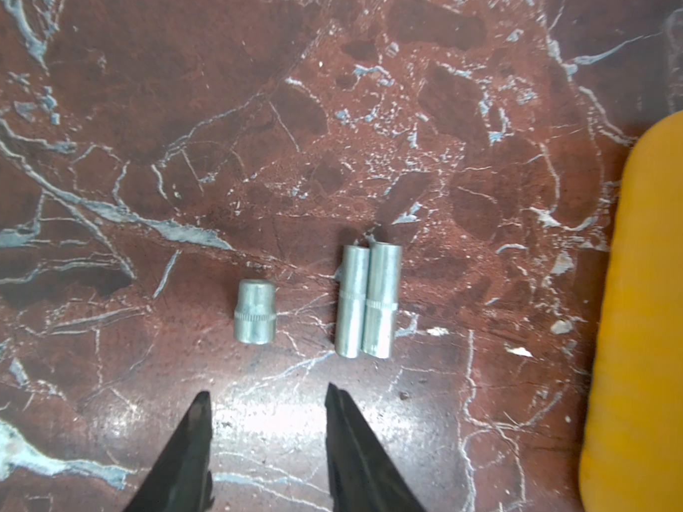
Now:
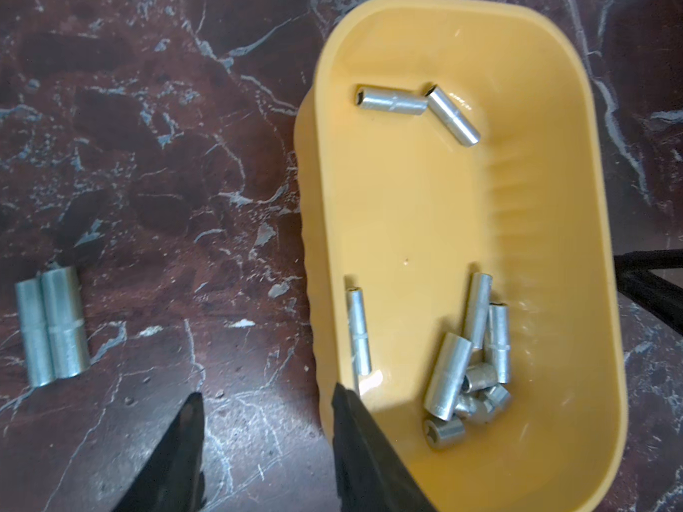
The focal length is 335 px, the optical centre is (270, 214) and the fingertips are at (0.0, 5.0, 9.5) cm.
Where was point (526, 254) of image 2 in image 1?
out of view
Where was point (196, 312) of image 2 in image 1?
[481, 325]
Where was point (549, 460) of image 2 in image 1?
out of view
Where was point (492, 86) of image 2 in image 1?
out of view
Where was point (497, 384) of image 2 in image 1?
out of view
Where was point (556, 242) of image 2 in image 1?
out of view
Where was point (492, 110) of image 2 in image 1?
out of view
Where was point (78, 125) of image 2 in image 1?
[422, 100]
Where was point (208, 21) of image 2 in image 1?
[563, 19]
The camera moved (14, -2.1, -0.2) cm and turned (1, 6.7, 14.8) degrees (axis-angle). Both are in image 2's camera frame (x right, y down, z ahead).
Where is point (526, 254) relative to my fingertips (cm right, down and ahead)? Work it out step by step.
Match in image 1: out of view, so can't triangulate
Estimated depth ~ 21.2 cm
Right of the camera ~ 16.2 cm
Down from the camera ~ 2.3 cm
From the fingertips = (right, down, depth) - fingertips = (16.2, 2.3, 21.2) - (0.0, 5.0, 9.5) = (16.2, -2.7, 11.7) cm
Is that point where the fingertips would close? no
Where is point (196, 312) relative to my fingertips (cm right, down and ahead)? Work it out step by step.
Match in image 1: (481, 325)
Lens distortion: small
With the camera's turn undone = (481, 325) rotated by (-1, -6.7, -14.8) degrees = (451, 275)
Parallax in x = 451 - 196 = 255 px
Pixels from centre = 451 - 270 = 181 px
Depth = (focal length * move right - pixels from centre * move ahead) / parallax = (335 * 14 - 181 * (-0.2)) / 255 = (4690 - (-36.2)) / 255 = 4726.2 / 255 = 18.5 cm
Right of the camera ~ -4.1 cm
Down from the camera ~ 5.0 cm
From the fingertips = (right, down, depth) - fingertips = (-4.1, 5.0, 18.5) - (0.0, 5.0, 9.5) = (-4.1, 0.0, 9.0) cm
Is that point where the fingertips would close? no
